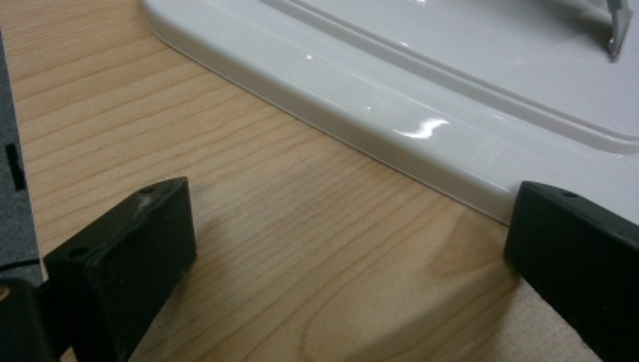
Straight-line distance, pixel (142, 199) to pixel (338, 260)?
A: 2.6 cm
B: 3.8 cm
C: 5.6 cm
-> C
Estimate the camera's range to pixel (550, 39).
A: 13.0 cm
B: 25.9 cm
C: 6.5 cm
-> A
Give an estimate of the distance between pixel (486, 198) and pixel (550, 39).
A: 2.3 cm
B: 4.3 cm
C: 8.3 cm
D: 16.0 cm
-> C
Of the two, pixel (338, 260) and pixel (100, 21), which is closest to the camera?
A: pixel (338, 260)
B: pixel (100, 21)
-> A
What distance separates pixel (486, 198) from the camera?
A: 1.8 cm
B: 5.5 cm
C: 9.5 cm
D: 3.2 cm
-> C
